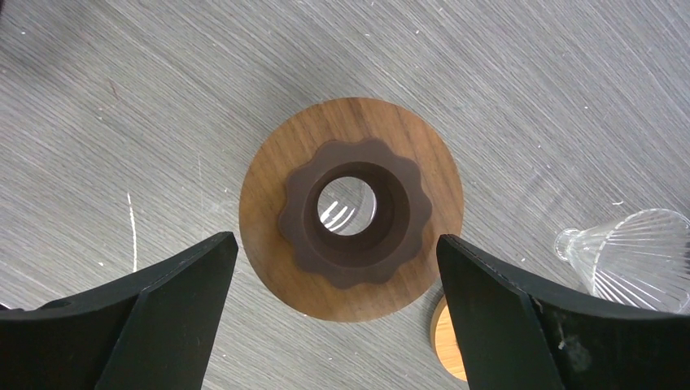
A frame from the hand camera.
(1) closer one? the spot at [347, 310] / the spot at [66, 96]
A. the spot at [347, 310]
B. the spot at [66, 96]
Solution: A
(2) Give the depth of the spot at [565, 318] relative to the camera.
A. 6.6 centimeters
B. 3.8 centimeters
Solution: A
(3) What's the camera's distance to the spot at [359, 32]?
A. 44.1 centimeters
B. 28.1 centimeters
C. 69.1 centimeters
D. 17.9 centimeters
Solution: B
(4) Could you figure out which of the spot at [481, 304] and the spot at [401, 351] is farther away?
A. the spot at [401, 351]
B. the spot at [481, 304]
Solution: A
